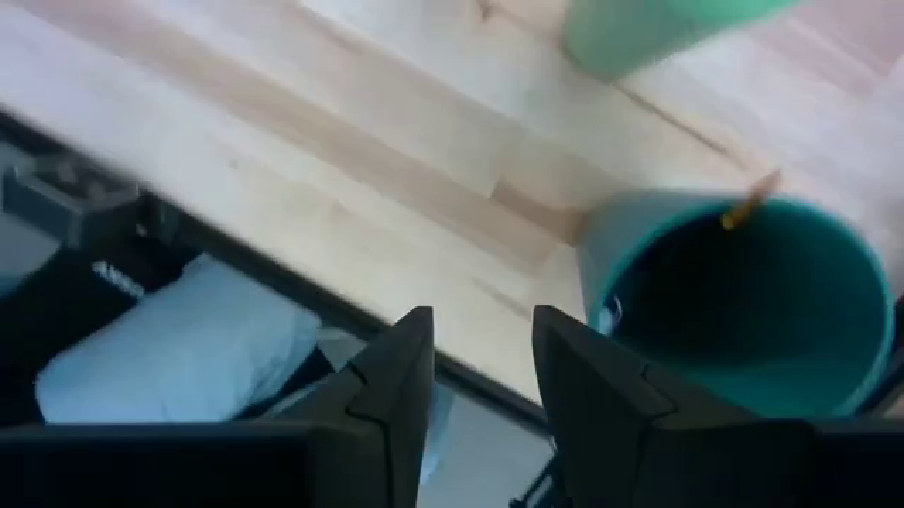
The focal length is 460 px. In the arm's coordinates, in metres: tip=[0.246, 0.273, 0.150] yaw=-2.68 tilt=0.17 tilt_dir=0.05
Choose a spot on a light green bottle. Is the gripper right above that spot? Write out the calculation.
Light green bottle: at (623, 33)
Going straight down, the gripper lands at: (512, 204)
Error right in the picture ≈ 0.037 m
Error up in the picture ≈ 0.076 m
Picture right, in the arm's axes = (cos(yaw), sin(yaw)) = (cos(-2.68), sin(-2.68)) = (-0.895, -0.445)
Picture up, in the arm's axes = (-sin(yaw), cos(yaw)) = (0.445, -0.895)
Move = error right · picture right + error up · picture up = 0.037 · (-0.895, -0.445) + 0.076 · (0.445, -0.895) = (0.001, -0.084) m
Goal = tip + move = (0.246, 0.273) + (0.001, -0.084) = (0.247, 0.189) m
Length of the move = √(0.001² + (-0.084)²) = 0.084 m
Lined up (within 0.02 m)? 0.084 ≥ 0.02, so no
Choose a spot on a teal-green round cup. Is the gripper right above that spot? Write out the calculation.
Teal-green round cup: at (795, 323)
Going straight down, the gripper lands at: (512, 204)
Error right in the picture ≈ 0.108 m
Error up in the picture ≈ -0.025 m
Picture right, in the arm's axes = (cos(yaw), sin(yaw)) = (cos(-2.68), sin(-2.68)) = (-0.895, -0.445)
Picture up, in the arm's axes = (-sin(yaw), cos(yaw)) = (0.445, -0.895)
Move = error right · picture right + error up · picture up = 0.108 · (-0.895, -0.445) + (-0.025) · (0.445, -0.895) = (-0.108, -0.026) m
Goal = tip + move = (0.246, 0.273) + (-0.108, -0.026) = (0.138, 0.247) m
Length of the move = √((-0.108)² + (-0.026)²) = 0.111 m
Lined up (within 0.02 m)? 0.111 ≥ 0.02, so no
